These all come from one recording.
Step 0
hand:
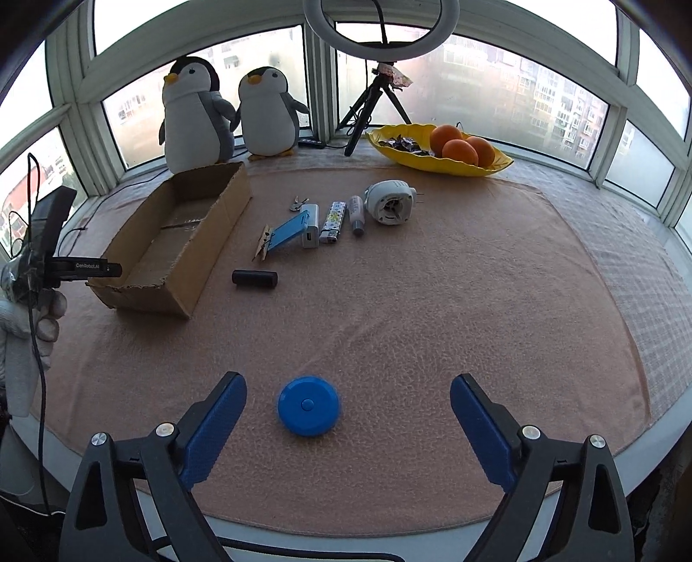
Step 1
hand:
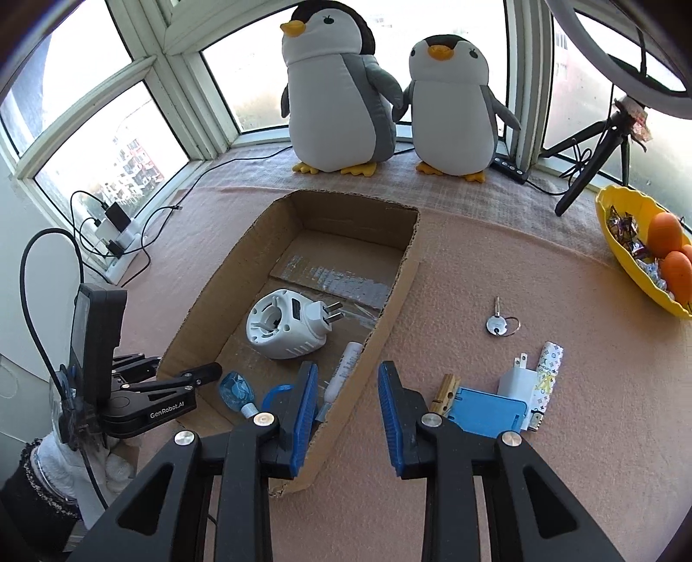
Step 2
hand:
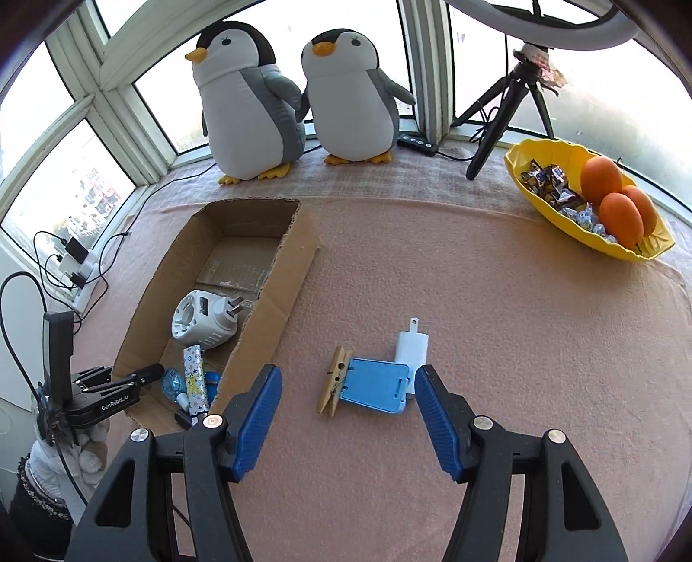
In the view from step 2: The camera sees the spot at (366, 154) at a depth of 353 mm.
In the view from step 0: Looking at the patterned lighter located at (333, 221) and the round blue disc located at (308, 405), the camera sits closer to the round blue disc.
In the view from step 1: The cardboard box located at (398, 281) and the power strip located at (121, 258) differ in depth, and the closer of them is the cardboard box.
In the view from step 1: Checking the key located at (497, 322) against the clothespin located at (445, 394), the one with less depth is the clothespin.
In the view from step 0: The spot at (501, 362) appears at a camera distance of 229 mm.
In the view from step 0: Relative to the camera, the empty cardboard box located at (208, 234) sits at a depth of 286 mm.
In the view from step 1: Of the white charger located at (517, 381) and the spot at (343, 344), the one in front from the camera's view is the white charger located at (517, 381).
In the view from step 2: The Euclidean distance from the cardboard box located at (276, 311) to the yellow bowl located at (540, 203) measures 292 mm.
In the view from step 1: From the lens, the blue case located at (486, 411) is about 165 mm away.
